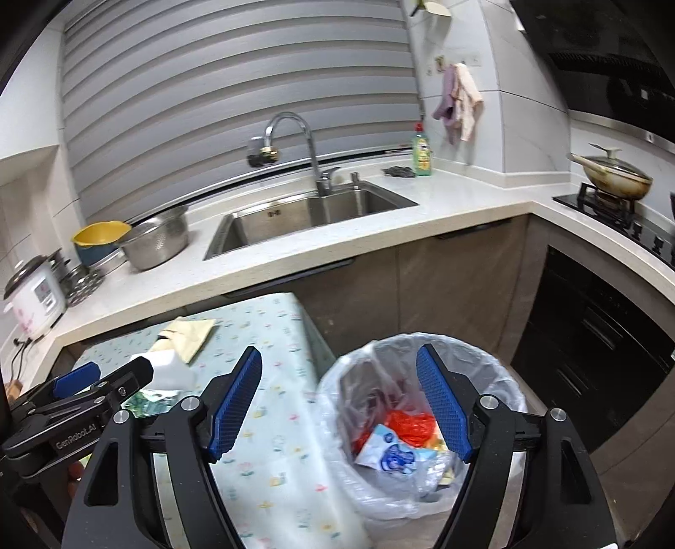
[INFO] distance camera to pixel <465, 202> (inches): 25.6
[INFO] farther from viewpoint pixel <301, 283> vs pixel <283, 171>: pixel <283, 171>
[INFO] 3D distance between pixel <133, 411> and pixel <304, 92> (inches): 44.4
[INFO] distance from camera to pixel <336, 448> (inches): 8.6
[INFO] pixel <440, 114> or pixel <133, 411> farther away: pixel <440, 114>
[INFO] camera depth of pixel <304, 92> (inches): 33.1
